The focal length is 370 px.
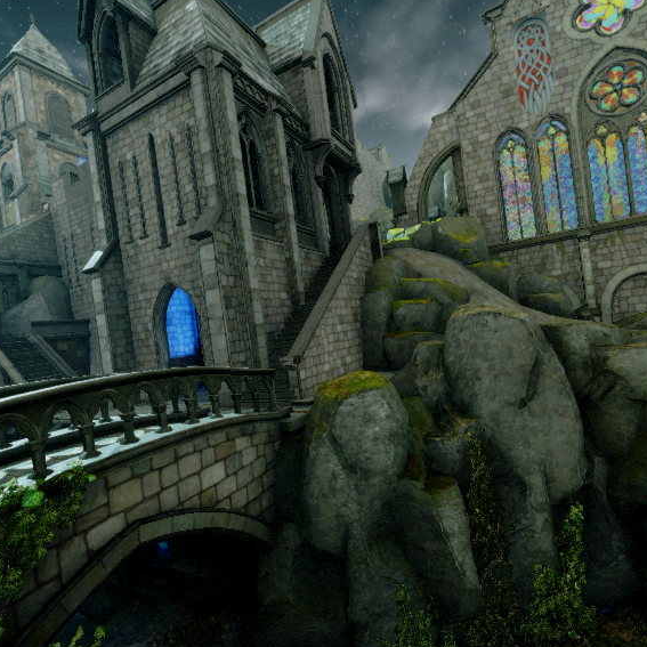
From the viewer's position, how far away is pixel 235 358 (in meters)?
12.7

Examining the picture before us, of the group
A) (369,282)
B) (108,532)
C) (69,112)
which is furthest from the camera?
(69,112)

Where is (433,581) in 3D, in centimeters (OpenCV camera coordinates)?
(254, 598, 827)

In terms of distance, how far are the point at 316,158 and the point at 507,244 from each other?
41.6 ft

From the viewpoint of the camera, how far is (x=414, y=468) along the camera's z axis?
8995 millimetres

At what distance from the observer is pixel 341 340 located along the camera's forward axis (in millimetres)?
14663

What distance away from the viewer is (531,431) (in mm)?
9139

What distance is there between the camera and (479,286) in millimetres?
17389

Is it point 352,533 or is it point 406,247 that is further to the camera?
point 406,247

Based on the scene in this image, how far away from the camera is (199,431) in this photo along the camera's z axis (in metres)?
7.26

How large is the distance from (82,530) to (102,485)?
0.62 meters

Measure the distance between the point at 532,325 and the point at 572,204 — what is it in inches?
2094

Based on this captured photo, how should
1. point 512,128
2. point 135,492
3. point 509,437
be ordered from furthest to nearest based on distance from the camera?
point 512,128, point 509,437, point 135,492

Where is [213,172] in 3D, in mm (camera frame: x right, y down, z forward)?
(-3865, -5308, 13115)

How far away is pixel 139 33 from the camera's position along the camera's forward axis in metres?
16.2

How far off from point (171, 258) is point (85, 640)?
43.5ft

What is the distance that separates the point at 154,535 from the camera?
20.6 ft

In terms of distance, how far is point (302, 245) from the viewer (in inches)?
705

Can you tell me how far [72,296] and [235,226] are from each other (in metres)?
18.1

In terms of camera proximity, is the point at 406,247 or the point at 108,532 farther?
the point at 406,247

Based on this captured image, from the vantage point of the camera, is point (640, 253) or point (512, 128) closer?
point (640, 253)

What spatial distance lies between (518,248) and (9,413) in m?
24.4

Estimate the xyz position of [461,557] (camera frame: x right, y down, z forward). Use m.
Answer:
(3.10, 5.25, 8.01)
